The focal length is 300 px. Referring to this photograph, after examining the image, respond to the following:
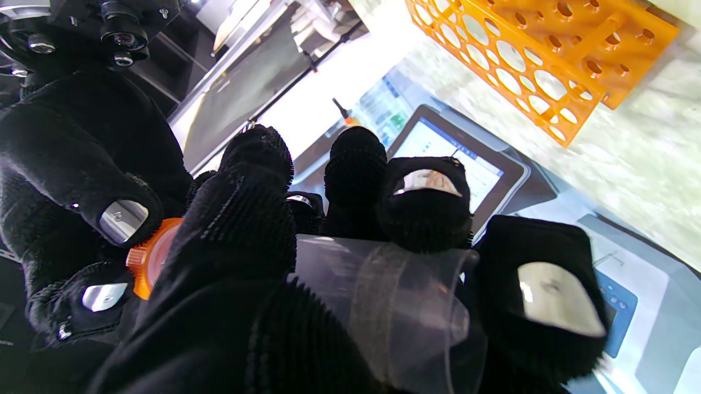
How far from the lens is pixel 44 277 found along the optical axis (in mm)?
120

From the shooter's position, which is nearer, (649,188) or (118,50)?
(118,50)

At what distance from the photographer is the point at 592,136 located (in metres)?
0.31

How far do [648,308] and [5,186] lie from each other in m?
0.71

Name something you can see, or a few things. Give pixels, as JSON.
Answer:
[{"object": "clear test tube", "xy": [384, 306]}]

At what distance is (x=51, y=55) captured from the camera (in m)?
0.15

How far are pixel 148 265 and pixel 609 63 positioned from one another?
0.30m

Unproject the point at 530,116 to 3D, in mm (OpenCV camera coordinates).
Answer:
(161, -70, 262)

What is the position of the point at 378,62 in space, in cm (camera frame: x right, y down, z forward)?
(11.6, -50.3, 112.6)

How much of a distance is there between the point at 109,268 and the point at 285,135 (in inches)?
49.65

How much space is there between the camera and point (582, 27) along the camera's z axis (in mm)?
202

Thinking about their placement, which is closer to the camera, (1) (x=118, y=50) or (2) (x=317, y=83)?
(1) (x=118, y=50)

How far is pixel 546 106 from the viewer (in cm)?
23.6

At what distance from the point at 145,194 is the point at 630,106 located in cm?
32.9

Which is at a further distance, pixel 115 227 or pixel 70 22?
pixel 70 22

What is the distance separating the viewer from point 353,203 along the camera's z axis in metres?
0.12

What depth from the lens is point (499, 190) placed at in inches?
27.38

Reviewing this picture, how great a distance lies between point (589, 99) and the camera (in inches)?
7.19
